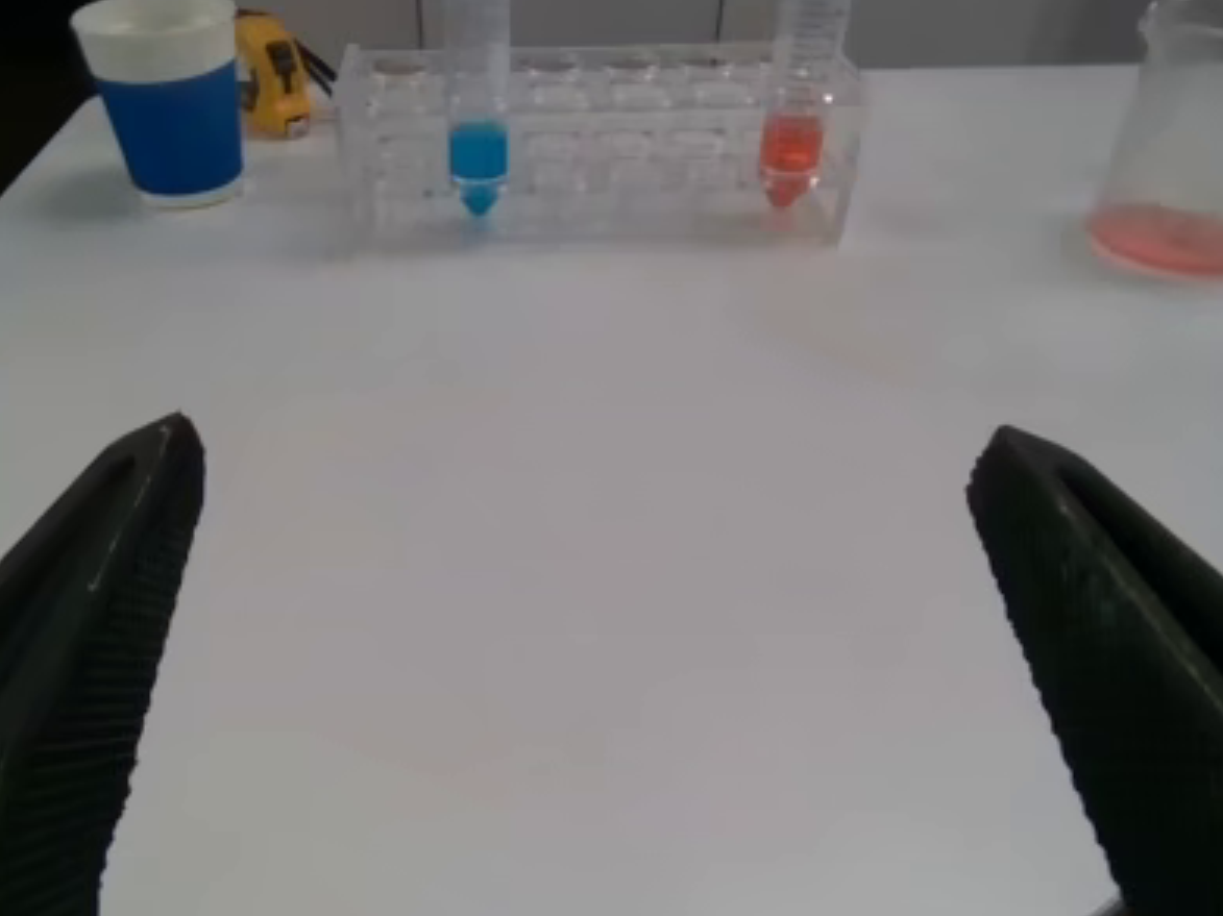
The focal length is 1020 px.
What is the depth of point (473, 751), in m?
0.27
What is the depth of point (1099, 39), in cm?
120.8
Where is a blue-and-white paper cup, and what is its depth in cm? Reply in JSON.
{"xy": [157, 51], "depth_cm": 47.0}
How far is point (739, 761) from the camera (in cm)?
26.4
